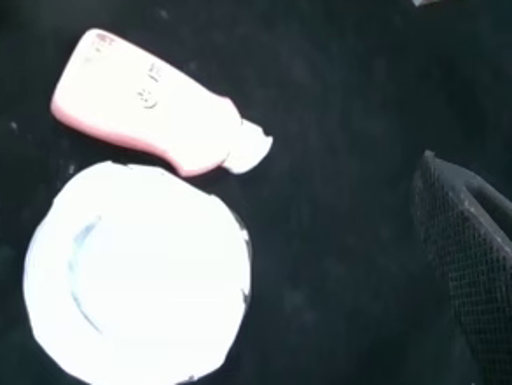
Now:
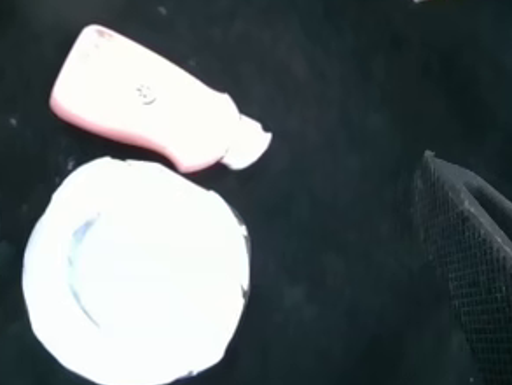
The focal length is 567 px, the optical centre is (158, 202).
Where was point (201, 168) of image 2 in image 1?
[202, 172]
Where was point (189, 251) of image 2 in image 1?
[190, 255]
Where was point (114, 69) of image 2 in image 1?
[116, 72]
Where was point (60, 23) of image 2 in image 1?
[61, 27]
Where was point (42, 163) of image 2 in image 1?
[43, 167]
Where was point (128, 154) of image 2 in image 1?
[129, 159]
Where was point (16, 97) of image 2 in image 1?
[17, 101]
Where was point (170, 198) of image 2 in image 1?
[171, 202]
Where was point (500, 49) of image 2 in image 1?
[501, 53]
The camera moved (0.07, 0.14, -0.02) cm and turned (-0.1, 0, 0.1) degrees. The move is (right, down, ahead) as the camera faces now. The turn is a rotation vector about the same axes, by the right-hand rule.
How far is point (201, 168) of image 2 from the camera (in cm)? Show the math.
Match in image 1: (202, 172)
Lens distortion: small
Corrected for the turn = (202, 172) rotated by (0.1, 0, -0.1) degrees = (202, 171)
Parallax in y = 171 − 168 = 3 px, too small to triangulate
Depth by eye ≈ 30.0 cm
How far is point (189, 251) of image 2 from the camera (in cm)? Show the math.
Match in image 1: (190, 255)
Lens distortion: small
Corrected for the turn = (190, 255) rotated by (0.1, 0, -0.1) degrees = (190, 254)
Parallax in y = 254 − 251 = 3 px, too small to triangulate
Depth by eye ≈ 25.5 cm
